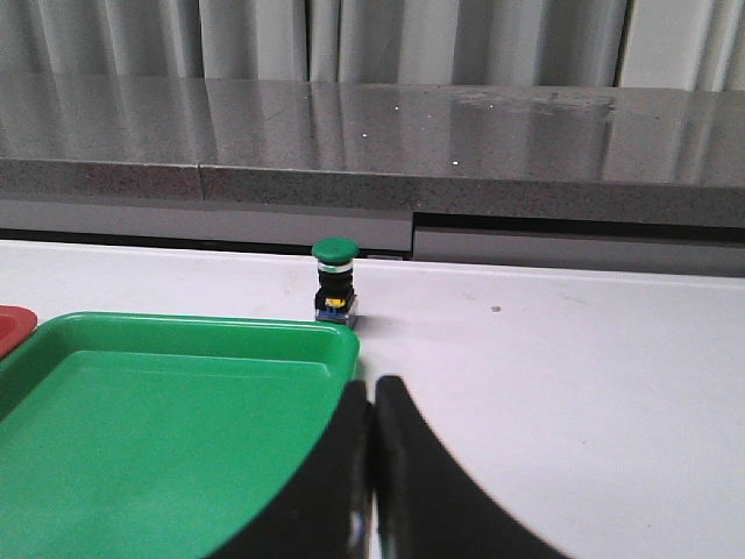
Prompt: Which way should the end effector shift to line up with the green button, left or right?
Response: Left

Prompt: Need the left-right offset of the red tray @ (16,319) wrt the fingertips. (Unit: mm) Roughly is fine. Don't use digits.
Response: Two hundred seventy-two millimetres left

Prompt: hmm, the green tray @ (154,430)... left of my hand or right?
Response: Left

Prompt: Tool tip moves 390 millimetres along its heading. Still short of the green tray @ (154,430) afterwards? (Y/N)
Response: N

